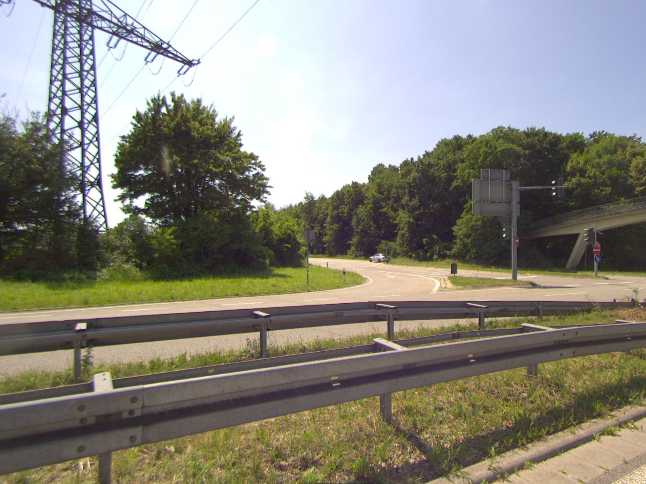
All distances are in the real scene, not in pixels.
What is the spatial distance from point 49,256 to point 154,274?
16.0 feet

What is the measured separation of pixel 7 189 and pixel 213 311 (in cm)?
1487

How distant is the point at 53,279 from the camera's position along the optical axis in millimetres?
17442

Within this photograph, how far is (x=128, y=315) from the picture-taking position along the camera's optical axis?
10113mm

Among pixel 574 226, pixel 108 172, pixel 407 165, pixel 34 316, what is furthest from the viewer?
pixel 407 165

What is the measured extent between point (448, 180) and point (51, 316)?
63317 millimetres

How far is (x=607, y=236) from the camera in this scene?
149 feet

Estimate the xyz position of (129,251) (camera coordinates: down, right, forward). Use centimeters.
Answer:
(49, -1017, 2149)

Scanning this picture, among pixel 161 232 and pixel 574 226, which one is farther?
pixel 574 226

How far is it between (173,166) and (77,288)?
1418cm

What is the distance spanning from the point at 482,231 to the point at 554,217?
1205 centimetres

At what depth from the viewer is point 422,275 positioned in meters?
29.9

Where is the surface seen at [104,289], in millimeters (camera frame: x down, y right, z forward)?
(1738, -8310, 15582)

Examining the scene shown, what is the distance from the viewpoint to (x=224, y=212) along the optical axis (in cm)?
2917

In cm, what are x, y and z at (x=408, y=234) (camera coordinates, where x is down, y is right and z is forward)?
(-122, 1516, 6932)

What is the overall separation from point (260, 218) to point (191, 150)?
30.6 feet

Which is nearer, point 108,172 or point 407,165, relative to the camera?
point 108,172

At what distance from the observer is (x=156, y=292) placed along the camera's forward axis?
1530 centimetres

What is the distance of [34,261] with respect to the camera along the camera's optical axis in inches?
745

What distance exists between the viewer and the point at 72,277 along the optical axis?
18282 millimetres

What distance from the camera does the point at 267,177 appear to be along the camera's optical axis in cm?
2902

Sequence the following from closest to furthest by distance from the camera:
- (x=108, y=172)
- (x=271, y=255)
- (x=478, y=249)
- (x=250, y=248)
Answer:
(x=250, y=248) → (x=108, y=172) → (x=271, y=255) → (x=478, y=249)

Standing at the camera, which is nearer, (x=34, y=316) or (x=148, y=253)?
(x=34, y=316)
